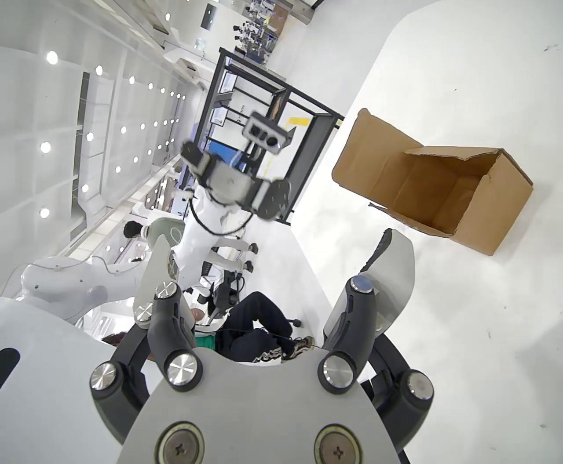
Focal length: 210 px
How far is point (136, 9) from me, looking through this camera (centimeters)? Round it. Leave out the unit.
371
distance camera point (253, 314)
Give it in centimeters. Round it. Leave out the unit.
126
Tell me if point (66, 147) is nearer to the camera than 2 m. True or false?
False
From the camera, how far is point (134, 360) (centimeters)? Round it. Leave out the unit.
8
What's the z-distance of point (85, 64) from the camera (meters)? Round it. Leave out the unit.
3.22
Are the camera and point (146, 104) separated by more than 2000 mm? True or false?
True
